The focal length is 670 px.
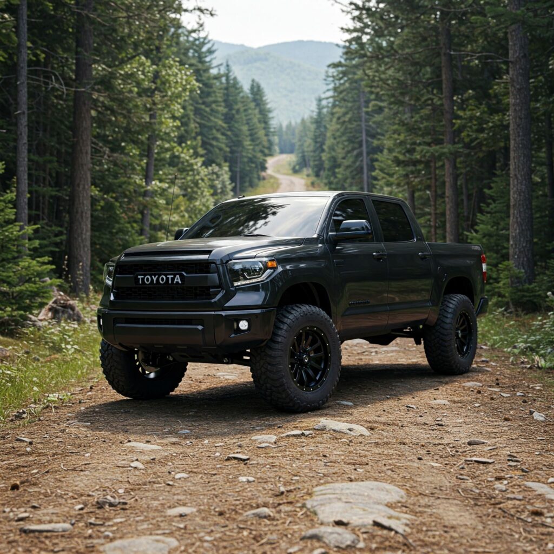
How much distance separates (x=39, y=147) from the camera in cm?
2002

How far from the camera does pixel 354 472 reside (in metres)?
4.54

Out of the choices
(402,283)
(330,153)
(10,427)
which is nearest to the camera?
(10,427)

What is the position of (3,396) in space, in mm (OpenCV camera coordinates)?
(-3008, 1312, 7363)

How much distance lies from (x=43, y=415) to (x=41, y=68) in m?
12.0

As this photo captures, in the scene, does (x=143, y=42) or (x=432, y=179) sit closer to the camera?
(x=143, y=42)

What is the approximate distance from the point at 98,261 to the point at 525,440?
18591mm

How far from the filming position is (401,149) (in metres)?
25.3

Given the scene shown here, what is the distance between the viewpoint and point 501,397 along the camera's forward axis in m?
7.61

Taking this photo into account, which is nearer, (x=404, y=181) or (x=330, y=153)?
(x=404, y=181)

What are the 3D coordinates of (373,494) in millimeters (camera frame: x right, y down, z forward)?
(581, 1308, 4031)

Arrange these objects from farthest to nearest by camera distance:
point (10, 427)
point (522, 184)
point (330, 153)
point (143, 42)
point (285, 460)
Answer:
1. point (330, 153)
2. point (143, 42)
3. point (522, 184)
4. point (10, 427)
5. point (285, 460)

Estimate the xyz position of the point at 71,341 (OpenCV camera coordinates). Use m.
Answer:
(-3.36, 1.05, 10.95)

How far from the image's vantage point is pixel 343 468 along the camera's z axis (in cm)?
464

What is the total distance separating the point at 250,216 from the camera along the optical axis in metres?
7.68

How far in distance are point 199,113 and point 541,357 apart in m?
55.2

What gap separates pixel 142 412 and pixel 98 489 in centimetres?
261

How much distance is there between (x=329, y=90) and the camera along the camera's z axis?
58875mm

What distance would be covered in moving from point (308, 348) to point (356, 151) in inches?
2118

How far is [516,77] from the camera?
50.9ft

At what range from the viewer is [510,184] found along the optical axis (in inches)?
630

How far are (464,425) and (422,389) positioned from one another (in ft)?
6.27

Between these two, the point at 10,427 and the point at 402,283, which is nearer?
the point at 10,427
